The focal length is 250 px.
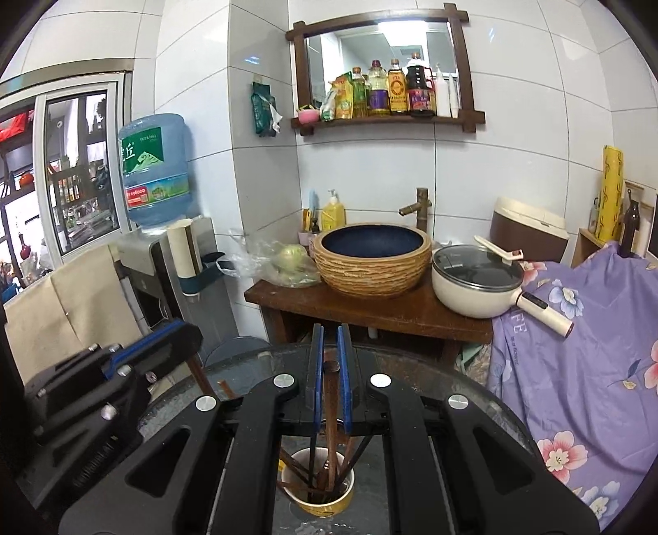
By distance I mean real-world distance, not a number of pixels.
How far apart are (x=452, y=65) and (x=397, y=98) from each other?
30.4 centimetres

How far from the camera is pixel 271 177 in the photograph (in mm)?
929

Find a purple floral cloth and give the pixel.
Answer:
[584, 329]

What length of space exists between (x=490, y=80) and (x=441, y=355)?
3.335 feet

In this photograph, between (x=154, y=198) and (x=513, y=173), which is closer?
(x=154, y=198)

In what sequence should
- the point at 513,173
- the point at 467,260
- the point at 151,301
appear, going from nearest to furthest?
1. the point at 467,260
2. the point at 513,173
3. the point at 151,301

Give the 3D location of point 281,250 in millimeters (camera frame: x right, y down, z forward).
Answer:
(-168, -52, 890)

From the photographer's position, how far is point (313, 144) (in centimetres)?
102.4

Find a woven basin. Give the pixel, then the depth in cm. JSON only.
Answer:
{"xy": [372, 267], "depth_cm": 66.3}

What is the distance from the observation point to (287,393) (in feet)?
0.244

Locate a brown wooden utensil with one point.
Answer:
(331, 395)

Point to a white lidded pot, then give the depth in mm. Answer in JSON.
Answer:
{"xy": [477, 284], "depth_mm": 549}

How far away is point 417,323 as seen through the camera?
0.629 m

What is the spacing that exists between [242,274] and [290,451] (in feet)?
1.903

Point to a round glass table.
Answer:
(473, 391)

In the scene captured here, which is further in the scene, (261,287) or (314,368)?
(261,287)

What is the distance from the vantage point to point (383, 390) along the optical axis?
0.251ft

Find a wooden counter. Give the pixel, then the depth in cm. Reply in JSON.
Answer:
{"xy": [370, 312], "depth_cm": 69.5}

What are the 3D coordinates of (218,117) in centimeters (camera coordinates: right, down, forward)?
(-36.6, -49.5, 68.2)

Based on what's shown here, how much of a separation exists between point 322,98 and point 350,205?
0.503 meters

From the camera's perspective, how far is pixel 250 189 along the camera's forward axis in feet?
2.730

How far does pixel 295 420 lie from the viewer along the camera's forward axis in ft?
0.216

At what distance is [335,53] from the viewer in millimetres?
804
